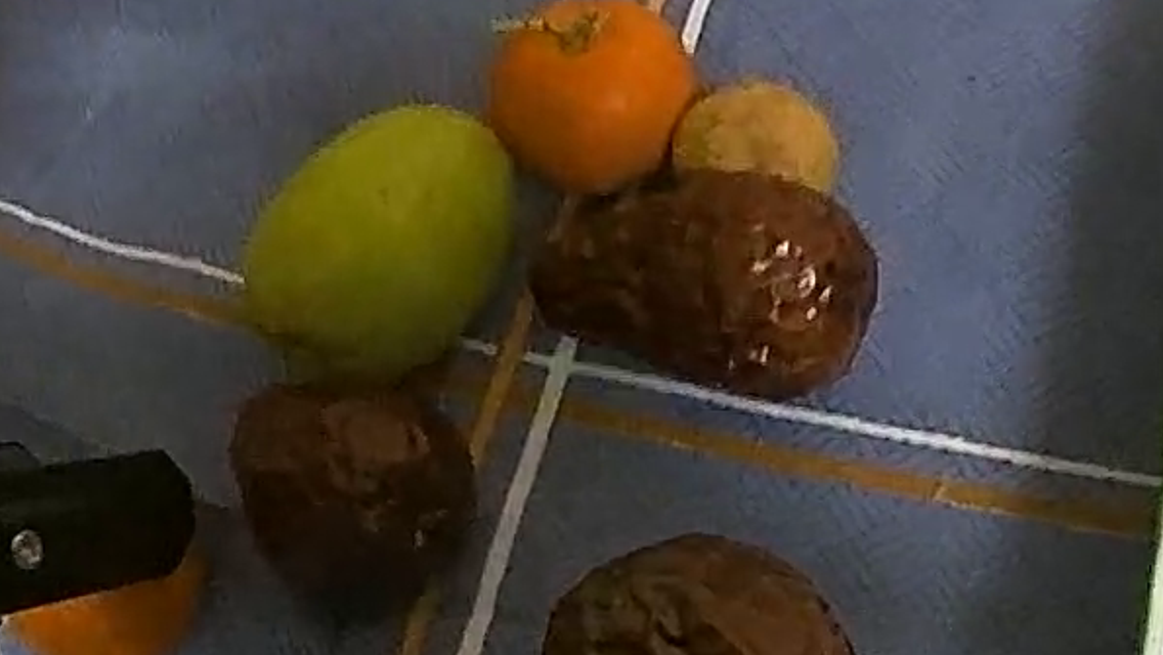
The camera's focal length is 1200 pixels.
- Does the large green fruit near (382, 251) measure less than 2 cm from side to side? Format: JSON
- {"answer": false}
